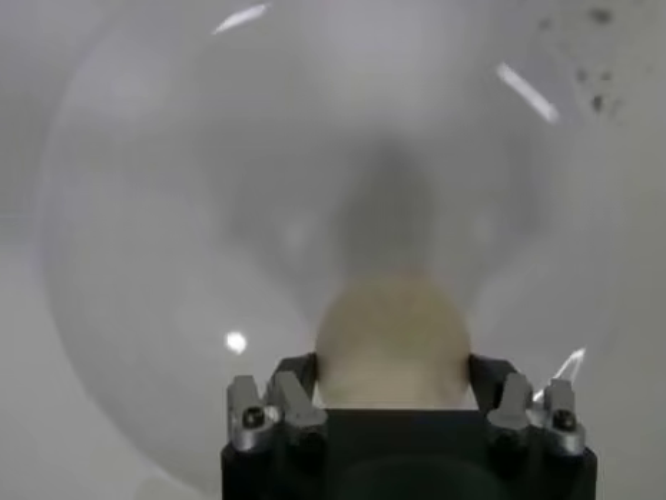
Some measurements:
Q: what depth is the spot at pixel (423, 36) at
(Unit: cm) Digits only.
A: 27.0
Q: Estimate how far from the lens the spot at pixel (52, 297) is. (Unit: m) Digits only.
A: 0.254
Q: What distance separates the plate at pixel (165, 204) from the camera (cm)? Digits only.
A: 26.7
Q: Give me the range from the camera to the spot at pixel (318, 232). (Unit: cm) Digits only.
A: 27.7
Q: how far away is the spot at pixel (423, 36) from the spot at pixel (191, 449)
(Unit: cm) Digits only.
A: 27.1
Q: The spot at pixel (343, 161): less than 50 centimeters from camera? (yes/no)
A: yes
